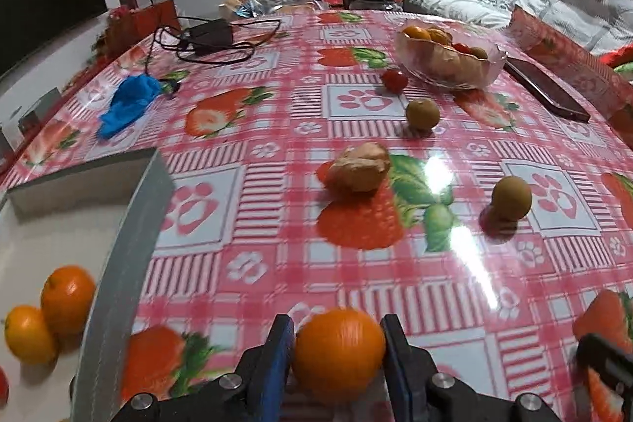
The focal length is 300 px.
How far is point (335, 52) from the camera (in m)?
0.314
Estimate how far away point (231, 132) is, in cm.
21.4
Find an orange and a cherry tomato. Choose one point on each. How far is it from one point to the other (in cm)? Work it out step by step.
Orange: pixel (341, 347), depth: about 9.2 cm
Cherry tomato: pixel (395, 80), depth: about 23.7 cm
Gap in the image plane: about 18.9 cm
Depth gap = 23.7 - 9.2 = 14.5 cm
Distance = sqrt(gap in the image plane^2 + depth gap^2) = sqrt(18.9^2 + 14.5^2) = 23.8 cm
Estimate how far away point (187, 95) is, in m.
0.267
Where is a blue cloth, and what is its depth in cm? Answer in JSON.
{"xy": [133, 96], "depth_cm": 25.4}
